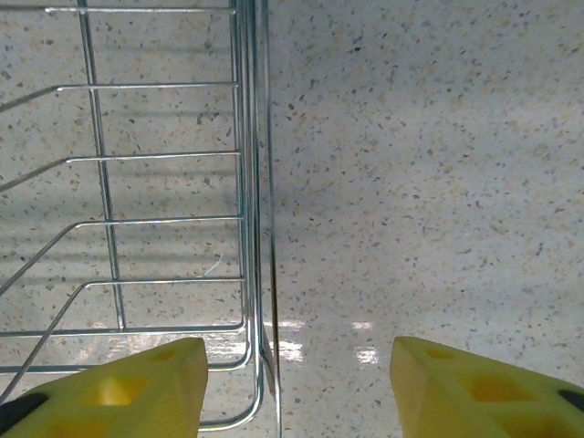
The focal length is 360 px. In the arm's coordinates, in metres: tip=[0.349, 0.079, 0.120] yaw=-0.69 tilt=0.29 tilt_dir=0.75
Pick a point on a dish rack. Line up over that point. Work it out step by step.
Dish rack: pixel (250, 221)
Going straight down, the gripper lands at: (290, 251)
Error right in the picture ≈ -0.022 m
Error up in the picture ≈ 0.018 m
Picture right, in the arm's axes = (cos(yaw), sin(yaw)) = (cos(-0.69), sin(-0.69)) = (0.771, -0.637)
Picture up, in the arm's axes = (-sin(yaw), cos(yaw)) = (0.637, 0.771)
Move = error right × picture right + error up × picture up = -0.022 × (0.771, -0.637) + 0.018 × (0.637, 0.771) = (-0.005, 0.028) m
New position = tip + move = (0.349, 0.079) + (-0.005, 0.028) = (0.344, 0.107) m
Length of the move = √((-0.005)² + 0.028²) = 0.028 m
Lined up before the move (within 0.02 m)? 0.028 ≥ 0.02, so no
